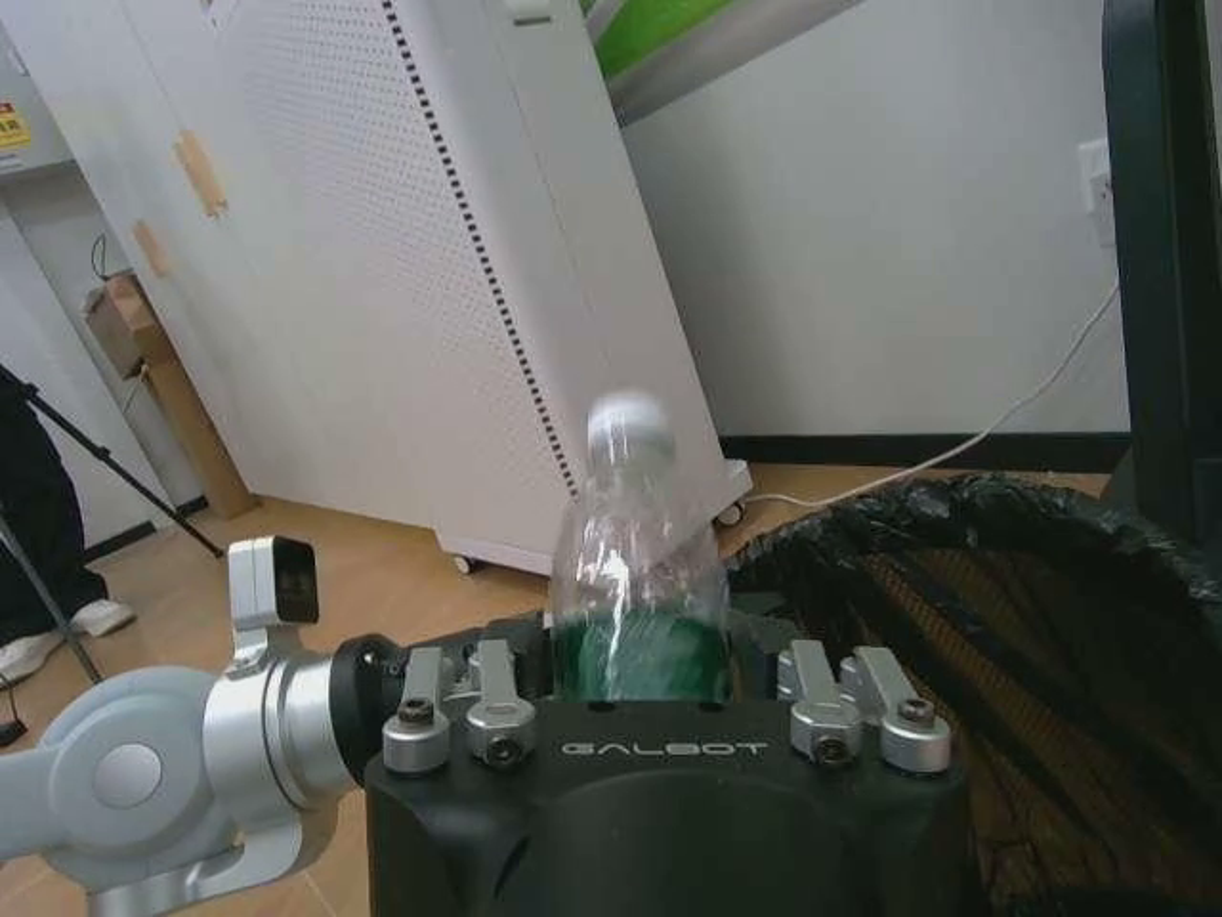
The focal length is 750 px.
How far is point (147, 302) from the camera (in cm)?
253.9
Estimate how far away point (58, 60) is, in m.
1.960
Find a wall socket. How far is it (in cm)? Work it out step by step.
Location: (1093, 153)
Opposite edges: (1092, 142), (1103, 245)
Apparent size = sqrt((1103 - 1092)**2 + (245 - 142)**2) = 104 px
True size ~ 11.9 cm
Depth = focal length * true size / apparent size = 750 * 11.9 / 104 = 85.8 cm
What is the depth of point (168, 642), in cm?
174.9
